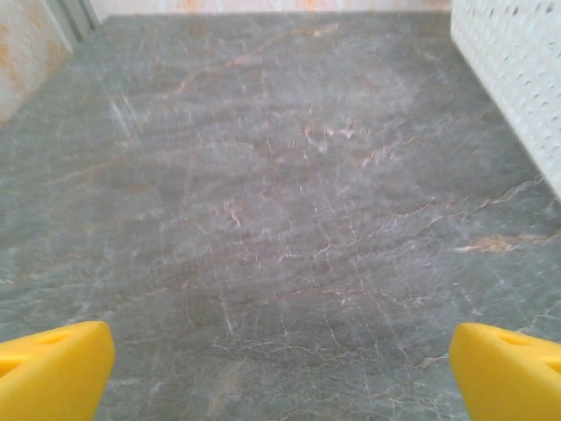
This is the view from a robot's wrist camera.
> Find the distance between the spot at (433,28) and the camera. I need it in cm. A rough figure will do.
Around 35 cm
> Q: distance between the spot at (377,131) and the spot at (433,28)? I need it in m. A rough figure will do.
Around 0.18 m
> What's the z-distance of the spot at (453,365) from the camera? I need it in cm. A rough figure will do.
Around 9 cm
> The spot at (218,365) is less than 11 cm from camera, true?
No
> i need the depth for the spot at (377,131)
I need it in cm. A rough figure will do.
Around 26 cm
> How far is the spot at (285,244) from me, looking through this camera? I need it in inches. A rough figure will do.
Around 8 in
